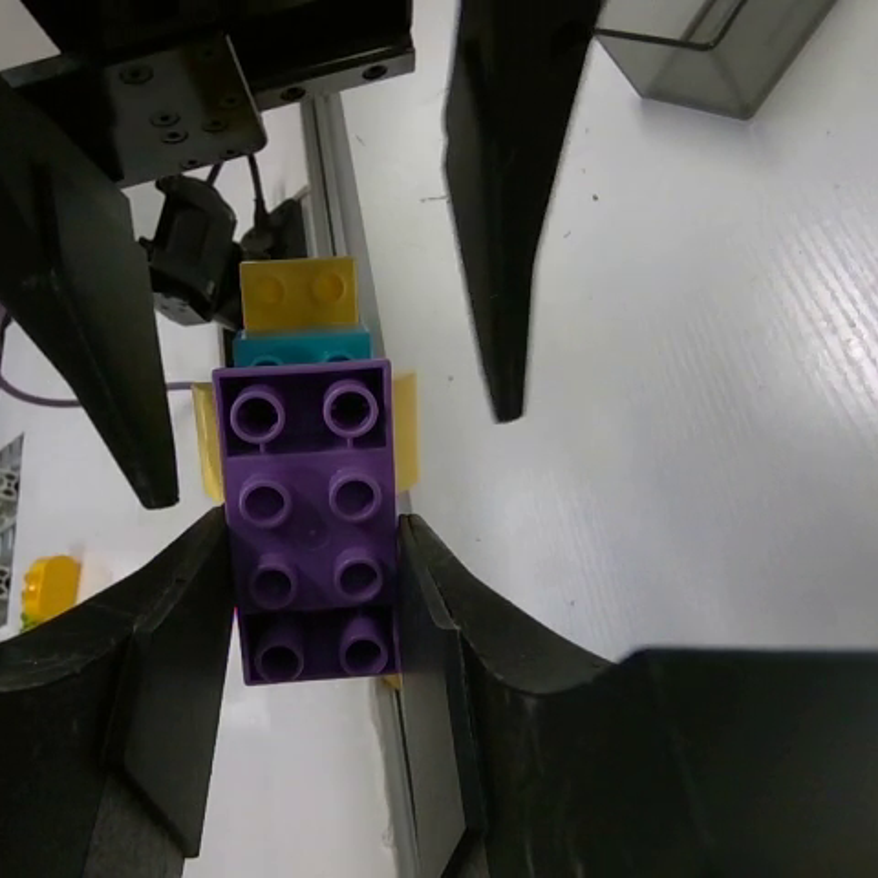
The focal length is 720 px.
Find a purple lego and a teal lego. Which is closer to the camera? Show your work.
Purple lego: at (306, 439), depth ≈ 12.9 cm
Teal lego: at (331, 346), depth ≈ 17.5 cm
Depths: 12.9 < 17.5
Answer: purple lego
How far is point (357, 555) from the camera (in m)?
0.13
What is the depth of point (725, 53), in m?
0.32
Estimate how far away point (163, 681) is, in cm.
8.8
